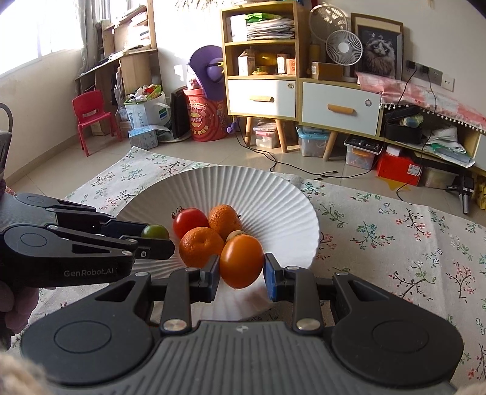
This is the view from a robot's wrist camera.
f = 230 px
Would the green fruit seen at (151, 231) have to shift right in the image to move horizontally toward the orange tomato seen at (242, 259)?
yes

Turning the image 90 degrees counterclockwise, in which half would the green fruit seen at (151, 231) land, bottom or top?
bottom

